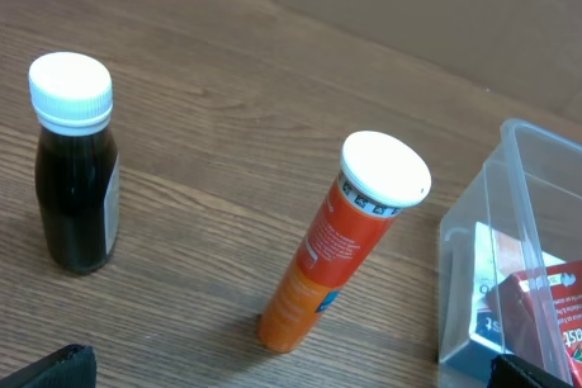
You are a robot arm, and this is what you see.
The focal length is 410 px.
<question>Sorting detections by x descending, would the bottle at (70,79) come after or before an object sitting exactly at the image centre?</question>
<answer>after</answer>
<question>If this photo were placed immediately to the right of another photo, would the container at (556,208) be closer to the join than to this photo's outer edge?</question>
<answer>no</answer>
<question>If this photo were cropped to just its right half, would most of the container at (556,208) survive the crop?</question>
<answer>yes</answer>
